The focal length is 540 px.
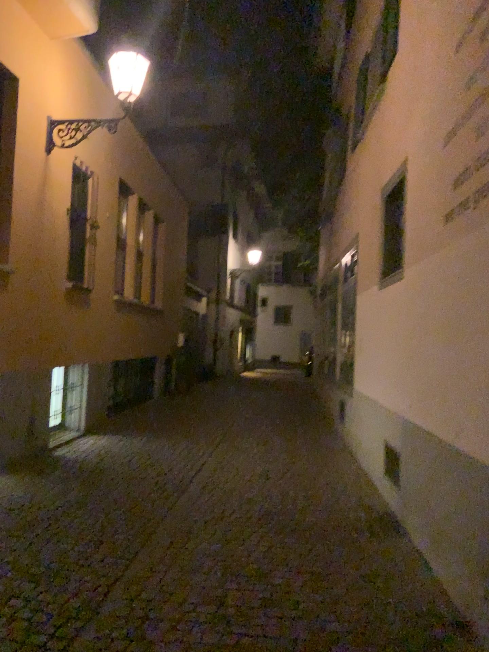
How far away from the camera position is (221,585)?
3330mm

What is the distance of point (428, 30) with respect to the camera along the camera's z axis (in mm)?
4430

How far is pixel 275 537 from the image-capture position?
411 cm

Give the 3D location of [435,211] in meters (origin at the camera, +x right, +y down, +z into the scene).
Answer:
(1.38, -0.77, 3.91)

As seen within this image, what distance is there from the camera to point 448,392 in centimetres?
348

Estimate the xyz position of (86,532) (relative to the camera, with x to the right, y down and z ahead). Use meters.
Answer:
(-1.18, 1.60, 4.08)

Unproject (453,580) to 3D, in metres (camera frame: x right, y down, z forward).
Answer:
(1.18, 1.48, 3.06)

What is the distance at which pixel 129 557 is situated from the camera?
370cm

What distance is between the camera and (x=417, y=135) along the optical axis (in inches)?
180

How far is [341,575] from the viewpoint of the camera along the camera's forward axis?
3.49 m

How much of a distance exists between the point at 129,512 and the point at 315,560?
168 cm

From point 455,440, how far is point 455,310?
80 cm

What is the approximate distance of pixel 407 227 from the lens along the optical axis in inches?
187

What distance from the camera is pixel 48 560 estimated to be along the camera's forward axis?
11.7 ft
